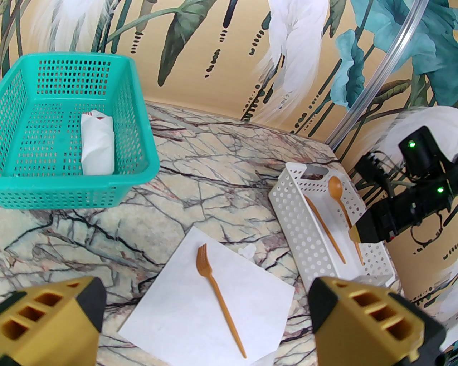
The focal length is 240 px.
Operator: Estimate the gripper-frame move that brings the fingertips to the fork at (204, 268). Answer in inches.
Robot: Right by 0.3 in / down by 6.5 in / forward by 5.9 in
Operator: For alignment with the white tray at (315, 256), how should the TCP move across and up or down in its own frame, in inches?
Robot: Right by 7.2 in / down by 7.2 in
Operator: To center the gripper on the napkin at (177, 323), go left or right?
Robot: Left
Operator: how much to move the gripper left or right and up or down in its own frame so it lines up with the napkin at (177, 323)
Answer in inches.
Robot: Left by 1.1 in / down by 7.4 in
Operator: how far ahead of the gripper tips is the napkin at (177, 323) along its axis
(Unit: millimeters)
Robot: 78 mm
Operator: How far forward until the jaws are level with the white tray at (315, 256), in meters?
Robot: 0.171 m
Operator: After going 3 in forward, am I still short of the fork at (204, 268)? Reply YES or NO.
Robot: YES
